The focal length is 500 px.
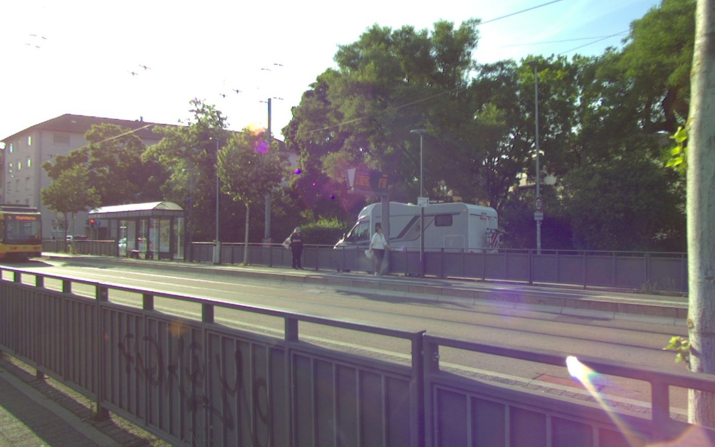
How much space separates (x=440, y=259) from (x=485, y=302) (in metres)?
4.26

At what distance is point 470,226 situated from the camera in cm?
1669

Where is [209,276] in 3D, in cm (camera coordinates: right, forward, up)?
(-558, 1913, -197)

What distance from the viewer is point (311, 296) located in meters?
13.5

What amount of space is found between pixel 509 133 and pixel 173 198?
26614mm

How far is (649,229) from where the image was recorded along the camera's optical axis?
19.6 metres

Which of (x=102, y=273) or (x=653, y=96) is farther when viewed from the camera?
(x=102, y=273)

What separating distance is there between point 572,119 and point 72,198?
35053 mm

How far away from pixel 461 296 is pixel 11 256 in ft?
95.4

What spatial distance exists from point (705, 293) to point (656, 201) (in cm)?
915

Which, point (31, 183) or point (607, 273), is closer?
point (607, 273)

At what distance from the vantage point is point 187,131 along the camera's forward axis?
42669 mm

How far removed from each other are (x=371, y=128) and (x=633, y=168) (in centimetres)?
1207

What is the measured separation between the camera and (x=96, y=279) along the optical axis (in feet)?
63.8

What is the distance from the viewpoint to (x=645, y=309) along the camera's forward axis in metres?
9.27

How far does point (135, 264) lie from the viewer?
24.4m

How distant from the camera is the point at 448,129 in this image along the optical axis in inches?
957

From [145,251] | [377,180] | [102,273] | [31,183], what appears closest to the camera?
[377,180]

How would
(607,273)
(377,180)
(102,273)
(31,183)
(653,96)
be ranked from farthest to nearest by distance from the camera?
(31,183)
(102,273)
(653,96)
(377,180)
(607,273)

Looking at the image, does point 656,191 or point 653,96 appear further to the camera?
point 656,191

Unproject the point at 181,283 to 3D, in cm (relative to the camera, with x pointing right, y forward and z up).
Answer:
(-606, 1749, -202)

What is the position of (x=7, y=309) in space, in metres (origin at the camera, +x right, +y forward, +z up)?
(-3.68, 5.36, -0.87)

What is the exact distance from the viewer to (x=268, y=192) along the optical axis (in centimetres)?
2132
